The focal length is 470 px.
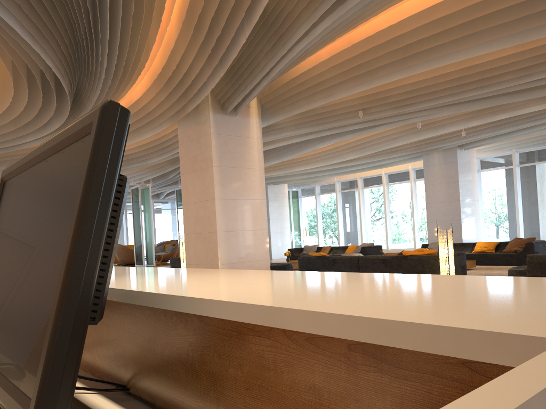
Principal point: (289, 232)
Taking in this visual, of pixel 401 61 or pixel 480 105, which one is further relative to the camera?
pixel 480 105

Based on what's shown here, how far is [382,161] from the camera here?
684 inches

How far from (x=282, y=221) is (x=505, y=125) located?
12.2 m

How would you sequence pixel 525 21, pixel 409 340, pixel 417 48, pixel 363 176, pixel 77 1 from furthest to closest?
pixel 363 176
pixel 417 48
pixel 525 21
pixel 77 1
pixel 409 340

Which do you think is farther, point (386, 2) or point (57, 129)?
point (57, 129)

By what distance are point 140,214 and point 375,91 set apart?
38.9 feet

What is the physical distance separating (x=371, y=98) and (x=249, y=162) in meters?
2.79

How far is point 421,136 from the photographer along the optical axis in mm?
12897

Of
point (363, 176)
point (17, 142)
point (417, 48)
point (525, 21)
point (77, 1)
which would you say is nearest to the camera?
point (77, 1)

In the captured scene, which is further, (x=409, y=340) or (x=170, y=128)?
(x=170, y=128)

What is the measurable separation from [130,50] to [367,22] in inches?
136

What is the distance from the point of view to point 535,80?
841 centimetres

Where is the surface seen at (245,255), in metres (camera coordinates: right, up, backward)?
(-0.88, -0.47, -9.36)

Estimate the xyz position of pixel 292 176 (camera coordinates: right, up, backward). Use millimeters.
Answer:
(133, 2385, -20392)

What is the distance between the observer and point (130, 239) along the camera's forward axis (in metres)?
25.6

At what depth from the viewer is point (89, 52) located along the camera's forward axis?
6479 mm

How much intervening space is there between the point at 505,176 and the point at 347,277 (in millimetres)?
17749

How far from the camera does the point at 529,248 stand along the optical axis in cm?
1132

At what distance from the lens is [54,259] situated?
0.54m

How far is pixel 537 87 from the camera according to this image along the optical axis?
897 cm

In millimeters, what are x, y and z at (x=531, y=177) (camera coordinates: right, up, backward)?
(8178, 1851, -15981)

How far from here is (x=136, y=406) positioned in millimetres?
779

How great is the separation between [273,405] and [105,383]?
0.45m
